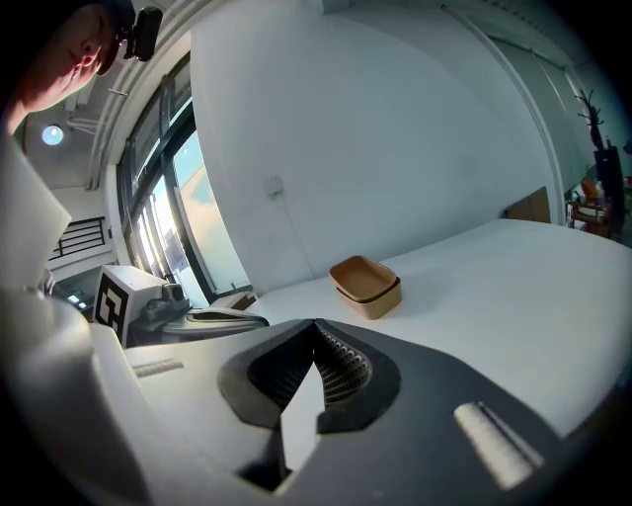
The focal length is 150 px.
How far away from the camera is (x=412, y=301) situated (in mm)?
270

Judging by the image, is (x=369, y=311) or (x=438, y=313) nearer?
(x=438, y=313)

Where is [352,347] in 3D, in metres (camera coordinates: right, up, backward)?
(0.017, -0.048, -0.065)

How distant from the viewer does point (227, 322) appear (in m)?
0.124

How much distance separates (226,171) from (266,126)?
332 millimetres

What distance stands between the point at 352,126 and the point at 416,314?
0.731 m

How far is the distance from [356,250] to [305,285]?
28.6 centimetres

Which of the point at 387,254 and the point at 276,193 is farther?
the point at 276,193

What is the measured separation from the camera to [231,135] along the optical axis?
0.659m

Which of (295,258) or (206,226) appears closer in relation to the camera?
(295,258)

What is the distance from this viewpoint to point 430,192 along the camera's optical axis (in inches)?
20.81

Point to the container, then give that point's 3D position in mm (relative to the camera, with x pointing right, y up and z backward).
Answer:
(365,286), at (124, -91, -361)

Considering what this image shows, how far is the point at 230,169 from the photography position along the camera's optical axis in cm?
70.8

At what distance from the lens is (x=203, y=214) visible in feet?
3.964

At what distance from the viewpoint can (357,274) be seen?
40.7cm

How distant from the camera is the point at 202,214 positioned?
1.212 metres

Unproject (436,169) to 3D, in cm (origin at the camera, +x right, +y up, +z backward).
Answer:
(52.3, 35.2, -49.8)

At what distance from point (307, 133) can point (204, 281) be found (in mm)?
1651
